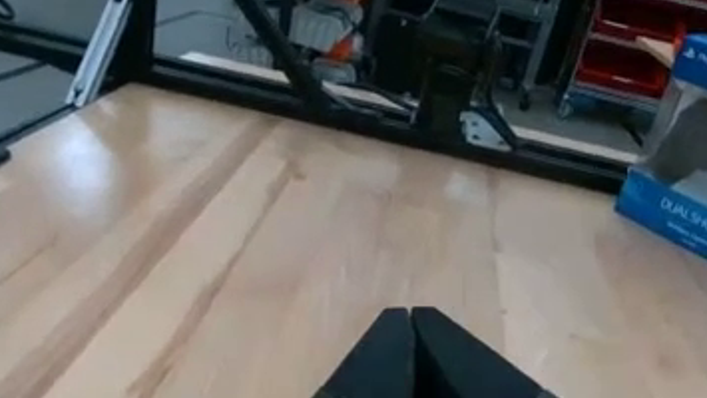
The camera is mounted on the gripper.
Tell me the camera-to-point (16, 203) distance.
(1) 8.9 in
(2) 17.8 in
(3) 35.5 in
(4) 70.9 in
2
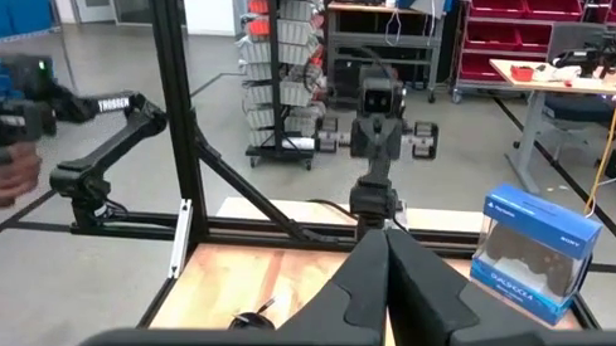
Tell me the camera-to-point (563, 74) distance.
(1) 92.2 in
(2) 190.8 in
1
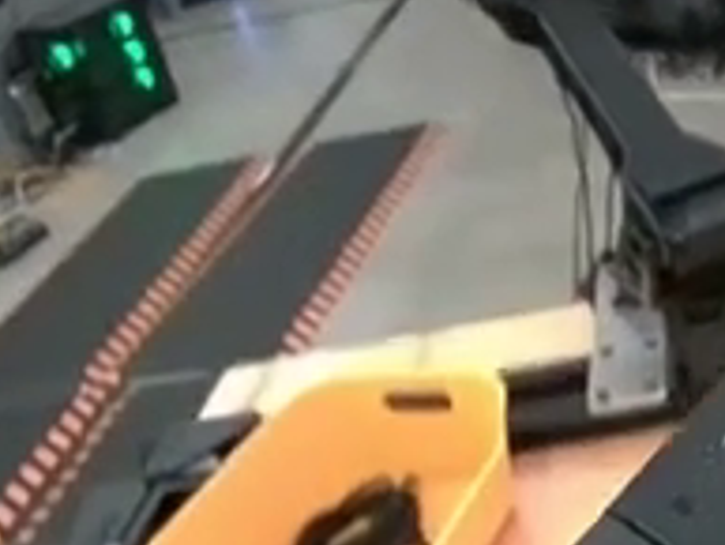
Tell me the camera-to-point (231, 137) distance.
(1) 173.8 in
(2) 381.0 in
1
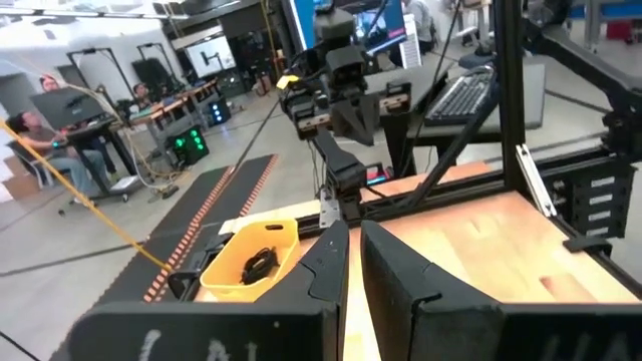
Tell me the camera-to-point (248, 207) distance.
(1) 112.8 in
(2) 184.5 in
1
